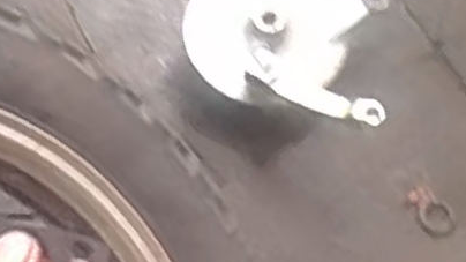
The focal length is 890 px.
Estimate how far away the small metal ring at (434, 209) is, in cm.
78.1
